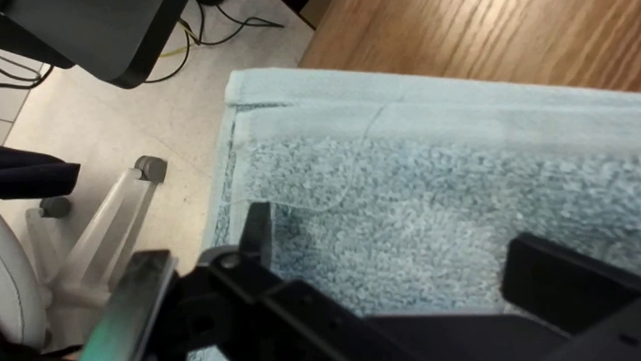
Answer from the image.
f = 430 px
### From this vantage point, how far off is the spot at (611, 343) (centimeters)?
7.8 cm

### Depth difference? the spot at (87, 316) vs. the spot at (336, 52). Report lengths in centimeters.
83.3 cm

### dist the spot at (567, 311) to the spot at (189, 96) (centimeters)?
105.7 cm

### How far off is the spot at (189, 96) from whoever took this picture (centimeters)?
106.8 cm

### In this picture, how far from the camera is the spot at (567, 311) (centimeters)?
12.1 cm

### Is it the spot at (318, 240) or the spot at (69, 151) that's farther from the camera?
the spot at (69, 151)

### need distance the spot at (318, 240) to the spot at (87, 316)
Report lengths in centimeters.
106.4 cm

